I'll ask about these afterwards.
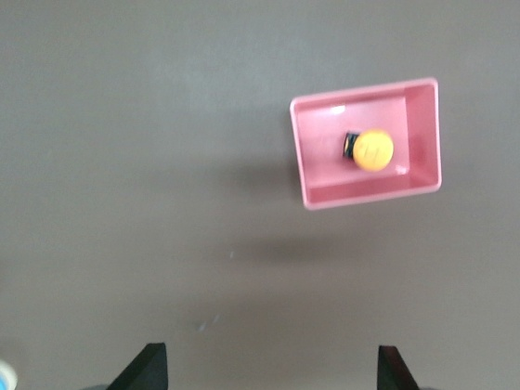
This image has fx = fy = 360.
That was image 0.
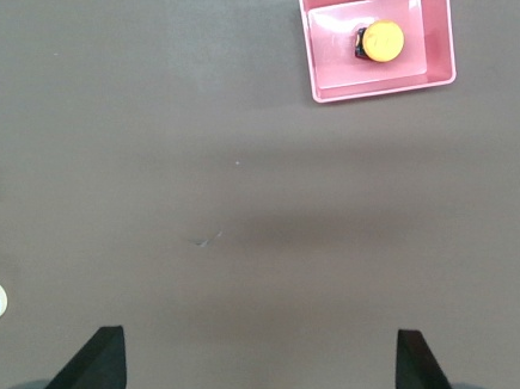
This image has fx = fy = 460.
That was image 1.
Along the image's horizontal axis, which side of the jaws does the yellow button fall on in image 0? right
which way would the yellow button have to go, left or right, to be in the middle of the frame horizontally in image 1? left
